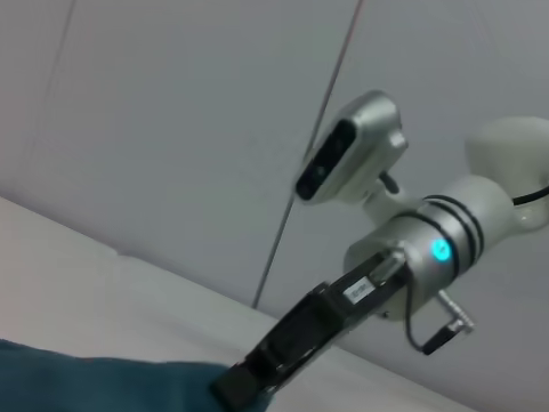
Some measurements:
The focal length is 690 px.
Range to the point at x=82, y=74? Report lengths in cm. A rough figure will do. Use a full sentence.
The point at x=82, y=74 is at a depth of 94 cm.
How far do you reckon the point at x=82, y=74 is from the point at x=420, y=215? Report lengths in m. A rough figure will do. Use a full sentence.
The vector from the point at x=82, y=74 to the point at x=420, y=215 has a length of 0.58 m.
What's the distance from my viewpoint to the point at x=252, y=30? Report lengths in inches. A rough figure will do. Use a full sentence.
From the lens, the point at x=252, y=30 is about 35 in away.
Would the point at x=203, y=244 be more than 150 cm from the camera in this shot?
No
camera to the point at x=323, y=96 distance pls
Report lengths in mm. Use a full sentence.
From the lens, the point at x=323, y=96 is about 858 mm away.
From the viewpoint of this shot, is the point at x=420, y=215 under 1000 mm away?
Yes
